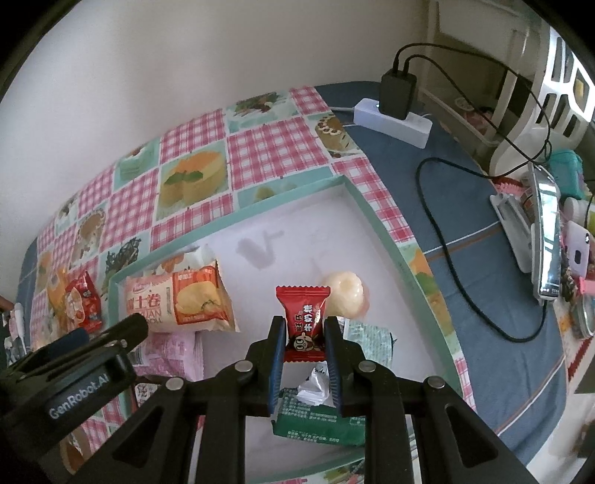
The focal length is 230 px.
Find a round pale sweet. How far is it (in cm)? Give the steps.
Position in the image: (346, 299)
Edges: (341, 271), (345, 317)
Size in pixels = sqrt((345 - 341)**2 + (317 - 271)**2) = 46 px
Actual size ~ 3.4 cm
Distance = focal length * actual size / size in pixels = 230 * 3.4 / 46 = 17.0 cm
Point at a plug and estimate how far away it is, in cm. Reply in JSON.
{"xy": [397, 86], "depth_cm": 20.4}
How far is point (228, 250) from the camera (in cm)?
22.1
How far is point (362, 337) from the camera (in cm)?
14.7
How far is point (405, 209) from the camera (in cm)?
22.2
